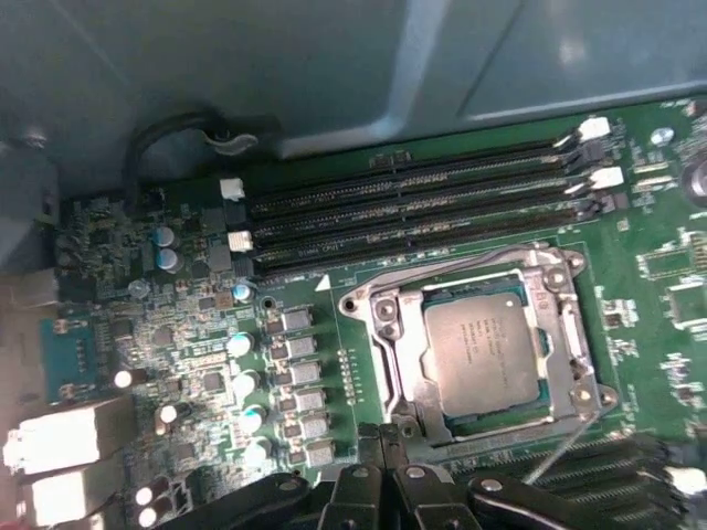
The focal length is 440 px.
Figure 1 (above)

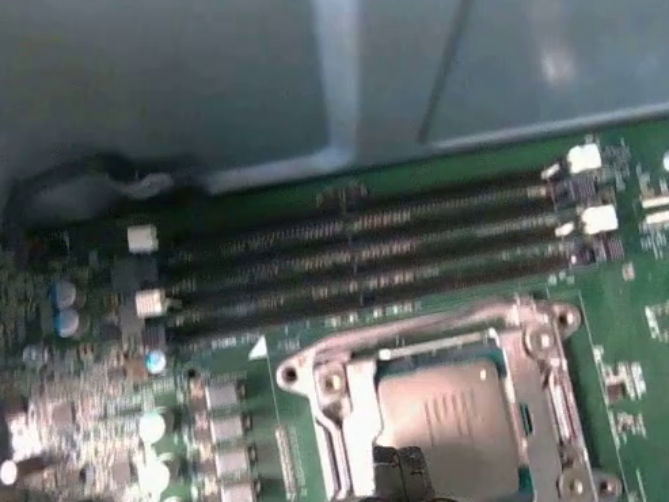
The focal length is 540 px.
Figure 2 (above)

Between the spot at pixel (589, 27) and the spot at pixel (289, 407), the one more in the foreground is the spot at pixel (589, 27).
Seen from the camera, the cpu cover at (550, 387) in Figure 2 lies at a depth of 167 mm.
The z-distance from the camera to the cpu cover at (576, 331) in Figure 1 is 171 mm.
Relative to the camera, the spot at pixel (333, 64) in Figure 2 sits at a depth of 120 mm.
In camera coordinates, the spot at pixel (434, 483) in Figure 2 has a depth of 162 mm.
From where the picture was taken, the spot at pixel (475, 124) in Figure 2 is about 167 mm away.
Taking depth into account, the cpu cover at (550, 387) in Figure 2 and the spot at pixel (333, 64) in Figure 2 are 120 mm apart.
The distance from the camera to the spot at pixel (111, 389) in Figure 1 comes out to 167 mm.
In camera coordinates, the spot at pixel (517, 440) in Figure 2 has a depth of 165 mm.
